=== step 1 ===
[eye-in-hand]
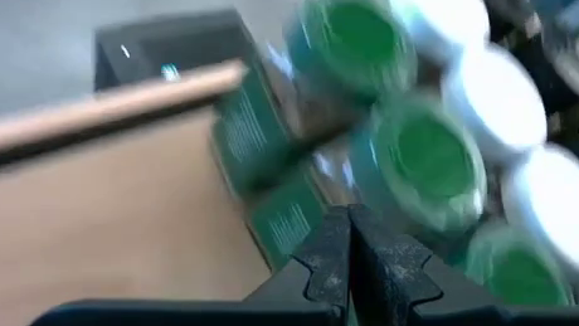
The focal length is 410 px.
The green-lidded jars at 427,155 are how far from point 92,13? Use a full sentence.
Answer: The estimated distance from the green-lidded jars at 427,155 to point 92,13 is 125.7cm.
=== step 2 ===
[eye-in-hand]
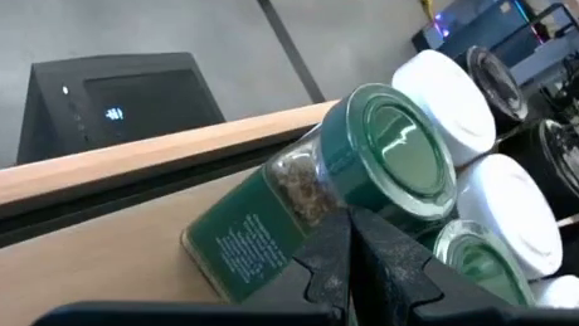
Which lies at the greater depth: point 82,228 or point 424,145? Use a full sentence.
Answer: For point 82,228 versus point 424,145, the deeper object is point 82,228.
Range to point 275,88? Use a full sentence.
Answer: The camera depth at point 275,88 is 150.8cm.
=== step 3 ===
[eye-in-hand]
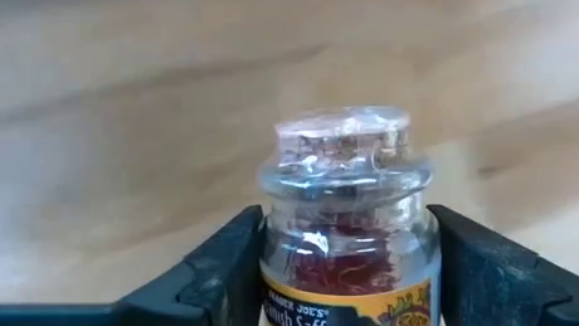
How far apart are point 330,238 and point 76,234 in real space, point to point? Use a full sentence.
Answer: The real-world distance between point 330,238 and point 76,234 is approximately 8.0cm.
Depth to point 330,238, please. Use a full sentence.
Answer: The z-distance from the camera to point 330,238 is 7.8cm.
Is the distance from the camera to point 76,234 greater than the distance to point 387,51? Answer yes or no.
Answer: No.
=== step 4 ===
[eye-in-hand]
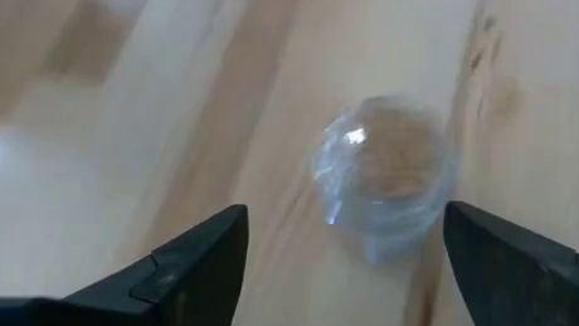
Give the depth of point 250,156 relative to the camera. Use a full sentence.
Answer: From where the picture was taken, point 250,156 is about 18.0cm away.
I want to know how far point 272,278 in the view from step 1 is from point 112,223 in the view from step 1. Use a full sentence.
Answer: A straight line from point 272,278 in the view from step 1 to point 112,223 in the view from step 1 would be 13.3cm long.
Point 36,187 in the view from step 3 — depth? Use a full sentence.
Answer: The estimated depth of point 36,187 in the view from step 3 from the camera is 11.6cm.
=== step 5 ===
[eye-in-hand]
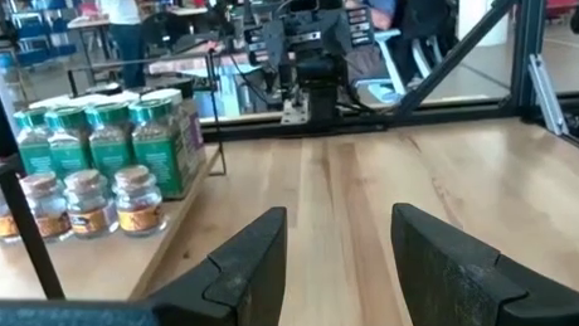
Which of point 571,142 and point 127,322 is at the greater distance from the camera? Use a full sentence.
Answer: Of the two, point 571,142 and point 127,322, the farther is point 571,142.
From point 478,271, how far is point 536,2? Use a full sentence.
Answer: Measured in 3D, the distance from point 478,271 to point 536,2 is 72.6cm.
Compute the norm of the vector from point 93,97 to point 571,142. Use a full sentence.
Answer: Going straight from point 93,97 to point 571,142 covers 66.2cm.
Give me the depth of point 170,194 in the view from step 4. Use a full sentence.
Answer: Judging by eye, point 170,194 in the view from step 4 is 17.9cm from the camera.
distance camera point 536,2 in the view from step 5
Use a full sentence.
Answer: Point 536,2 in the view from step 5 lies at roughly 62.9cm from the camera.
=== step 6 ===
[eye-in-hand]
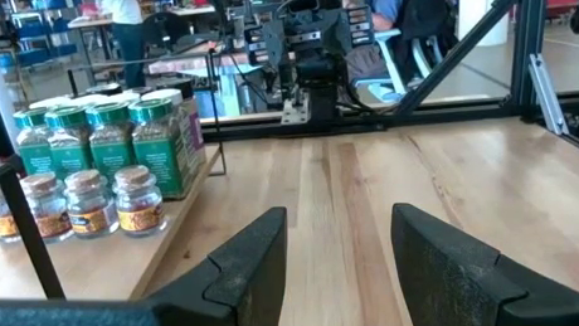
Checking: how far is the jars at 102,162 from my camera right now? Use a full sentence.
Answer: In this image, the depth of the jars at 102,162 is roughly 42.6cm.
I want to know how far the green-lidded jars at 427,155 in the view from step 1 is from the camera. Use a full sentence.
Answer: The camera is separated from the green-lidded jars at 427,155 in the view from step 1 by 12.3cm.
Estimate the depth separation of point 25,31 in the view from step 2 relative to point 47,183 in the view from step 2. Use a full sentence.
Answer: Relative to the camera, point 25,31 in the view from step 2 is deeper than point 47,183 in the view from step 2 by 89.1cm.
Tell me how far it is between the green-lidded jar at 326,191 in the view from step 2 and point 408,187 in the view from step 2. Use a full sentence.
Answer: The distance separating the green-lidded jar at 326,191 in the view from step 2 and point 408,187 in the view from step 2 is roughly 2.2cm.
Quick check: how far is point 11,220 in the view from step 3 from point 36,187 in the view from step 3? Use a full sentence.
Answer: The estimated distance from point 36,187 in the view from step 3 to point 11,220 in the view from step 3 is 1.1cm.
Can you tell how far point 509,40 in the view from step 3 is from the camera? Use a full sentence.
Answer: Relative to the camera, point 509,40 in the view from step 3 sits at a depth of 15.3cm.
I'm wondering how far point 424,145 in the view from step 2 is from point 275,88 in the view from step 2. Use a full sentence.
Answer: The Euclidean distance from point 275,88 in the view from step 2 to point 424,145 in the view from step 2 measures 141.6cm.
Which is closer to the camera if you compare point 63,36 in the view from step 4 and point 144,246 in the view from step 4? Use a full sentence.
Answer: In the depth comparison of point 63,36 in the view from step 4 and point 144,246 in the view from step 4, the closer one is point 144,246 in the view from step 4.
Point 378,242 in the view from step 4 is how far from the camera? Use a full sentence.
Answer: In camera coordinates, point 378,242 in the view from step 4 has a depth of 15.6cm.
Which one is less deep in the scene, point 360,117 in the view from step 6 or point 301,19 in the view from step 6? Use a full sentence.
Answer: Of point 360,117 in the view from step 6 and point 301,19 in the view from step 6, the one in front from the camera's view is point 301,19 in the view from step 6.
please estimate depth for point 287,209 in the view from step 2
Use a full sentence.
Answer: Seen from the camera, point 287,209 in the view from step 2 lies at a depth of 12.5cm.
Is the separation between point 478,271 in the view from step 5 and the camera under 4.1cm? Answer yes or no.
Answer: No.
